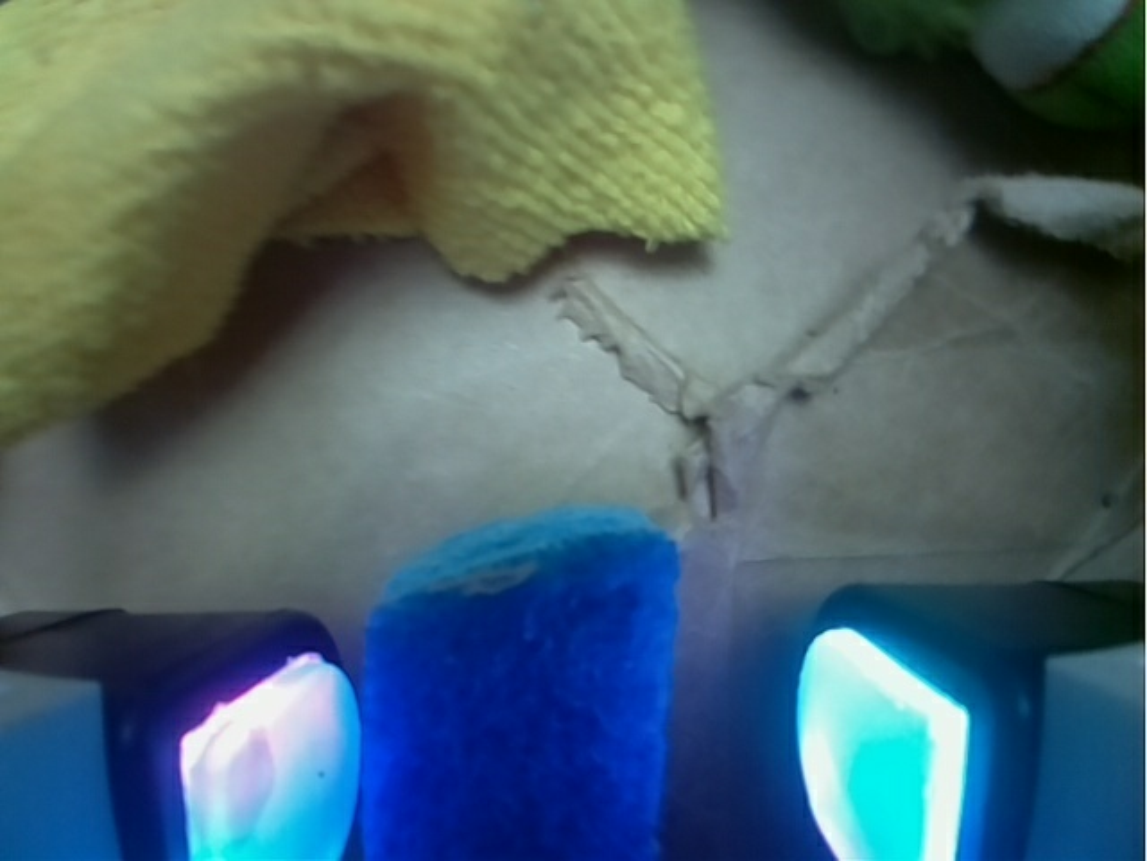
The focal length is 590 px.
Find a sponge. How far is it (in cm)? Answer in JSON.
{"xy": [515, 686], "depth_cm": 4.6}
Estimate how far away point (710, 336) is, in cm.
7.7
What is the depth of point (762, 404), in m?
0.070
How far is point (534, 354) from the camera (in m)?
0.077
